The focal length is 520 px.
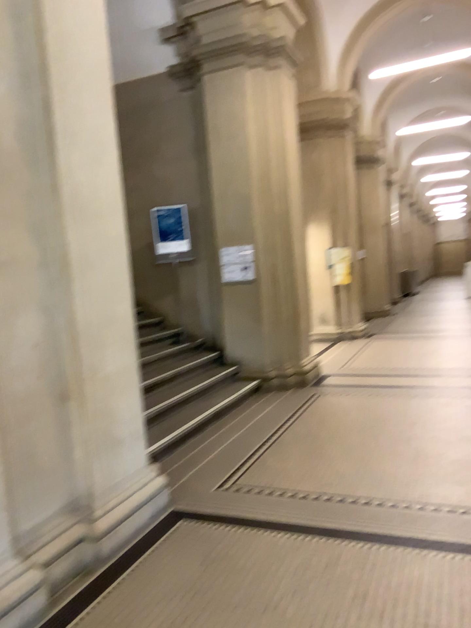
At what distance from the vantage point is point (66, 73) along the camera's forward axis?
110 inches

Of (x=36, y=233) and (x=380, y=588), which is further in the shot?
(x=36, y=233)

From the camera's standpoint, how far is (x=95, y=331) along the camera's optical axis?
2.94 metres

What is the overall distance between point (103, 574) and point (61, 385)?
100 centimetres

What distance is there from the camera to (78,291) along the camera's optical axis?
2811 millimetres

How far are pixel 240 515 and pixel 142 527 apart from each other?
599 mm

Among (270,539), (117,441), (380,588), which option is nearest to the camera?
(380,588)

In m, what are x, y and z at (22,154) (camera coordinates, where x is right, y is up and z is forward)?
(-1.07, 0.78, 2.58)

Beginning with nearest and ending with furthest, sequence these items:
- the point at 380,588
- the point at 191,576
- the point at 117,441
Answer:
1. the point at 380,588
2. the point at 191,576
3. the point at 117,441

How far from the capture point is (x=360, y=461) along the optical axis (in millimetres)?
3916

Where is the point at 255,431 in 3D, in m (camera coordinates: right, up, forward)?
(0.17, -1.09, 4.75)

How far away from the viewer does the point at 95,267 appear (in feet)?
9.73

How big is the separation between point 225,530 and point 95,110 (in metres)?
2.56

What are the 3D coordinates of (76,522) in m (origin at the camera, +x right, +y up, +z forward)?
(-0.86, -1.12, 2.78)

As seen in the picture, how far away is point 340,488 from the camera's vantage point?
3.48m

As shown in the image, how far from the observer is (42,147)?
266cm

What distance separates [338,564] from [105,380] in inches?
62.5

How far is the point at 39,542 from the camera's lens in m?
2.53

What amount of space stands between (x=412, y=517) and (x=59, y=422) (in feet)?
6.75

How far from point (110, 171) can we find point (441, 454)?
3.08m

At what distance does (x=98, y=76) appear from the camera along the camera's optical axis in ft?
9.91

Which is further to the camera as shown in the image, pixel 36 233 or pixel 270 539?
pixel 270 539
